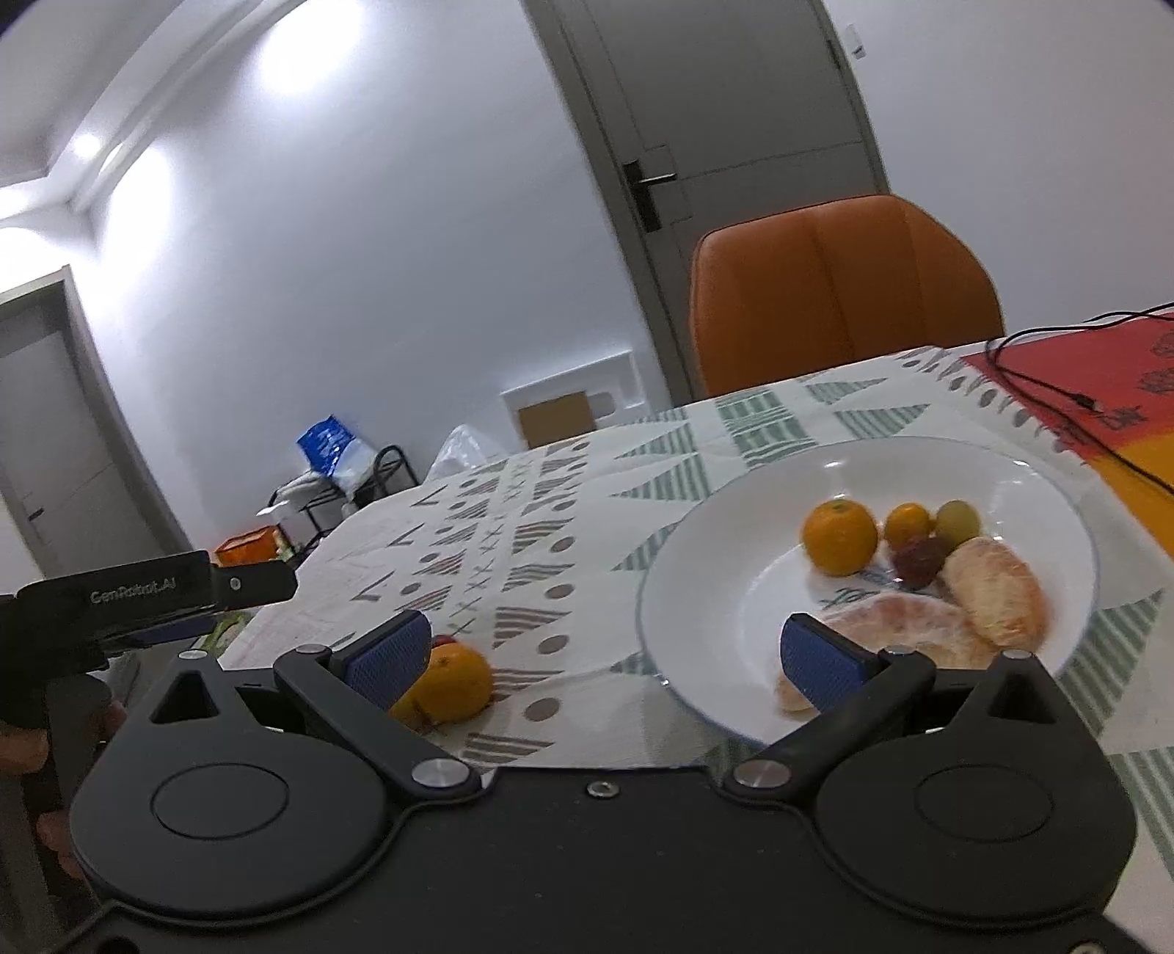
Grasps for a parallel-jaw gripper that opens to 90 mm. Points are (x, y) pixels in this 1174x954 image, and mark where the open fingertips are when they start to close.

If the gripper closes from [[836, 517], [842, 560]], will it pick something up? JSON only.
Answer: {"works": true}

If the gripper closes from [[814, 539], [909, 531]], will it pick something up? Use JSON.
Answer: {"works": false, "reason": "finger_hits_object"}

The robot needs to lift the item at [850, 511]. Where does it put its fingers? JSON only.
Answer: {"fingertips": [[791, 525], [880, 557]]}

